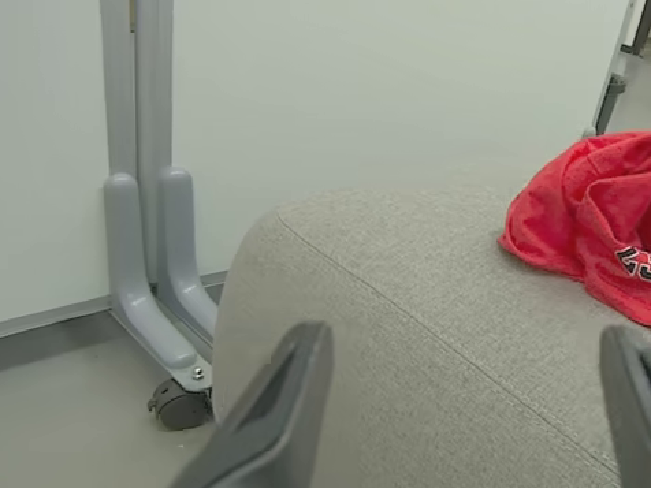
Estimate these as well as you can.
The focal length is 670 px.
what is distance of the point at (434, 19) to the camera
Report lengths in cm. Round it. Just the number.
103
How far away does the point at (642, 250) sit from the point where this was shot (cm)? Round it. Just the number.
42
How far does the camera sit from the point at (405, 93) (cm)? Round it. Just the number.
106
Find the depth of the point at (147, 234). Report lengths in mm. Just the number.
890
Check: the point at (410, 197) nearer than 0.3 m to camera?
no
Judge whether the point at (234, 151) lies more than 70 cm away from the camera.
yes
